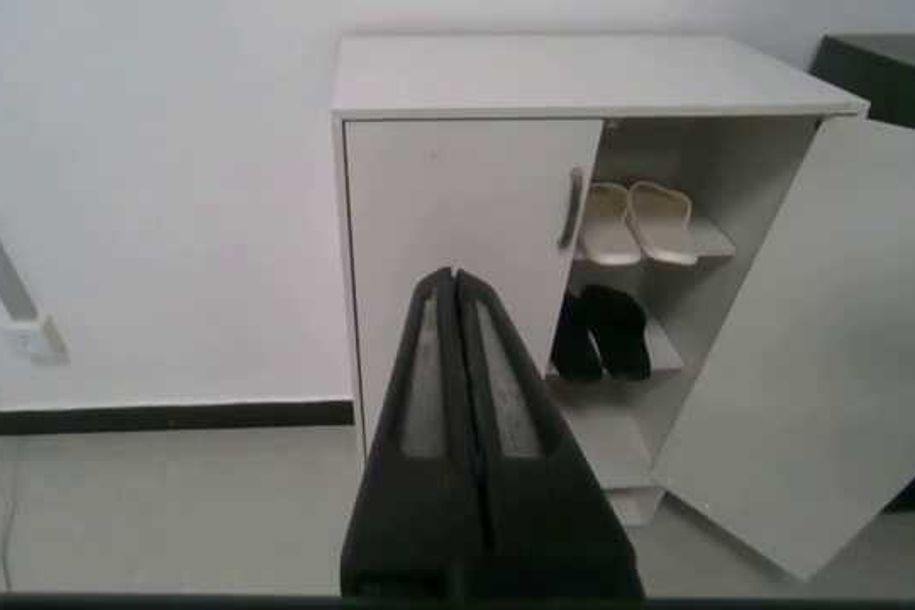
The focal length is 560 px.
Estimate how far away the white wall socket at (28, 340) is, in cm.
95.5
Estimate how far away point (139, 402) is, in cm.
111.5
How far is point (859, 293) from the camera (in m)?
0.593
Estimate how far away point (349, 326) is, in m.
0.634
